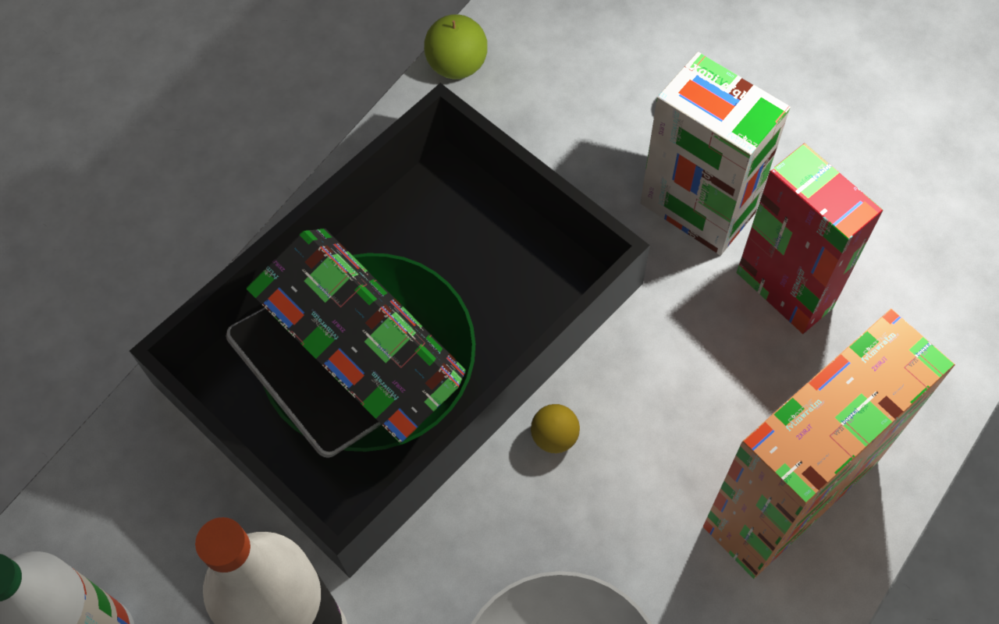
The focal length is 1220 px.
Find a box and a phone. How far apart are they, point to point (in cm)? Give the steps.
Box: at (357, 331), depth ≈ 96.5 cm
Phone: at (300, 384), depth ≈ 103.5 cm
Difference across the image ≈ 7.3 cm
Depth difference = 103.5 − 96.5 = 7.0 cm
Distance = √(difference across the image² + depth difference²) = √(7.3² + 7.0²) = 10.1 cm
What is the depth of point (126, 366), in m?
2.110
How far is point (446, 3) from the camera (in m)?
2.438
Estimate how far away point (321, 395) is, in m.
1.036
